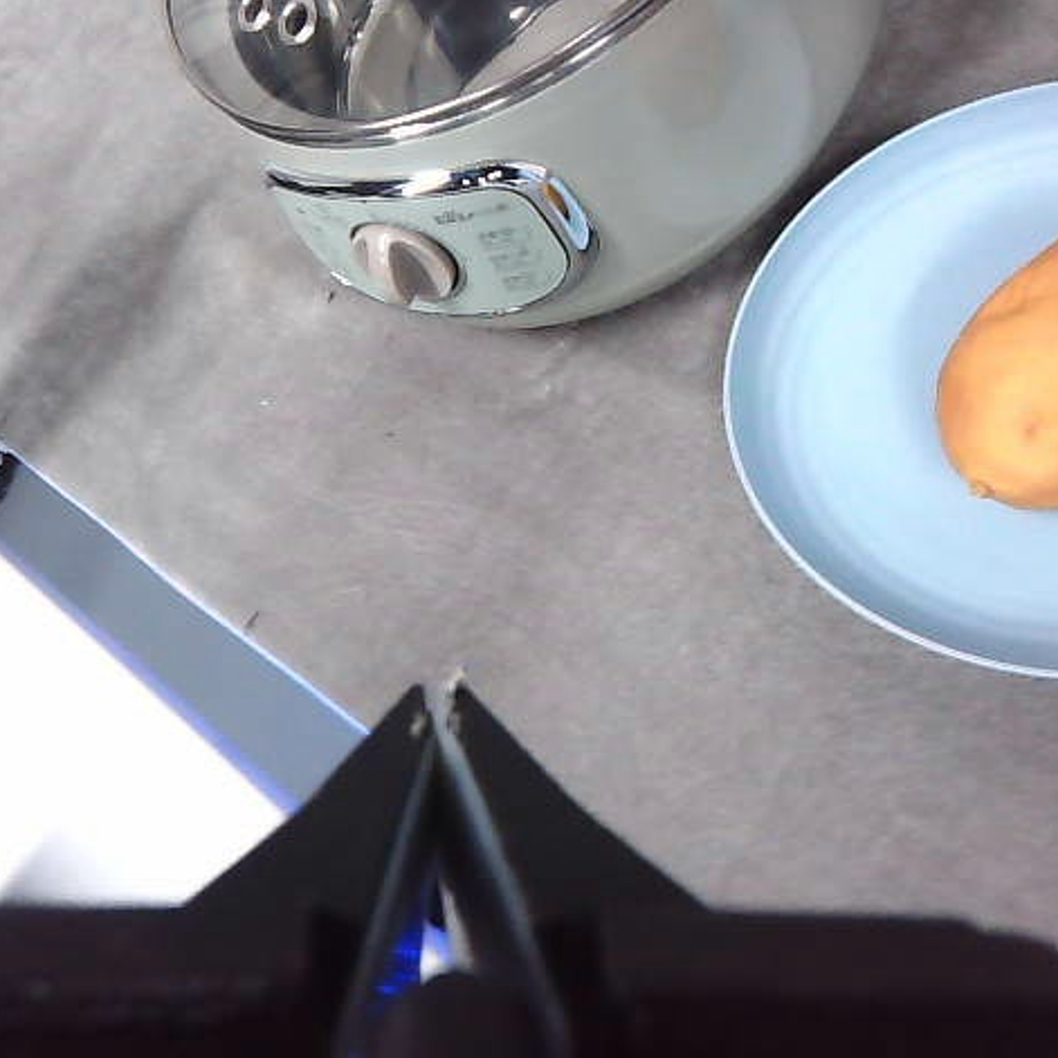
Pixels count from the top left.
### Between the knob near 412,270 and the potato near 1036,412, which would max() with key set to pixel x return, the potato near 1036,412 or the knob near 412,270?
(A) the knob
(B) the potato
B

### If the knob near 412,270 is handed over to where the potato near 1036,412 sits, which way does it travel in the image, right or left?
(A) right
(B) left
A

### From which side should air be blown at the plate near 865,288 to move it away from the photo's middle, left or right?
(A) left
(B) right
A

